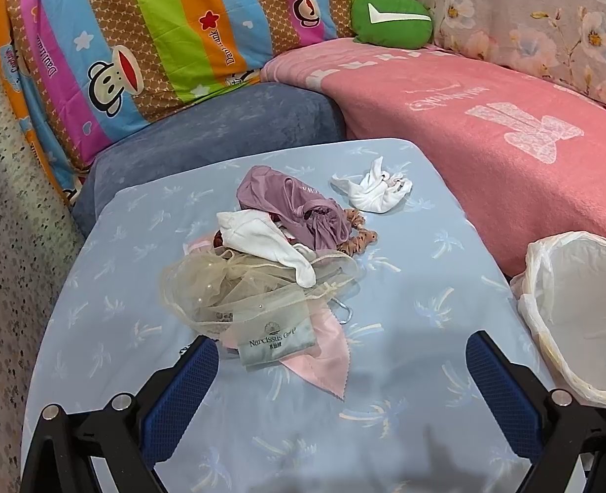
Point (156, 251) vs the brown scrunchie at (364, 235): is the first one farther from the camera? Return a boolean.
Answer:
true
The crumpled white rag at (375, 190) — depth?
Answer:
41.3 cm
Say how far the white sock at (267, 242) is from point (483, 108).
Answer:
55.0 cm
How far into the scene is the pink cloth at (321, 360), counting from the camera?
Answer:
26.4 cm
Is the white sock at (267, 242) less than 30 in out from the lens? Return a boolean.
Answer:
true
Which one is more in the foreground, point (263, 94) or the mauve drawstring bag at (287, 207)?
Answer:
the mauve drawstring bag at (287, 207)
